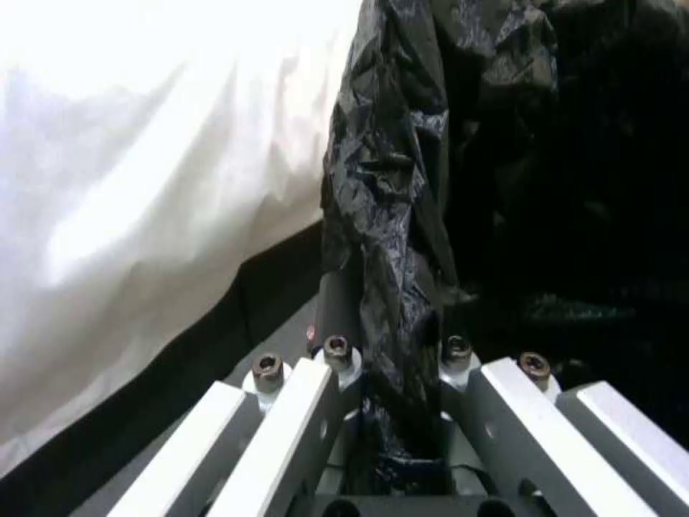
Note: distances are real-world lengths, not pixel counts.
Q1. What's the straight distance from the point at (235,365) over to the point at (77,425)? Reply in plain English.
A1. Looks like 0.164 m.

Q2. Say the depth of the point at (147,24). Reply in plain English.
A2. It's 0.221 m away.

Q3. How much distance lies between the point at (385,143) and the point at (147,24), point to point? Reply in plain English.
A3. Straight line: 0.191 m.

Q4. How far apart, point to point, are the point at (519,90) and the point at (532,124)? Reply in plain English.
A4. About 0.014 m, straight-line.

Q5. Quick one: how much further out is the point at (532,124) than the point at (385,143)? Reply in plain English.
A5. 0.033 m farther.

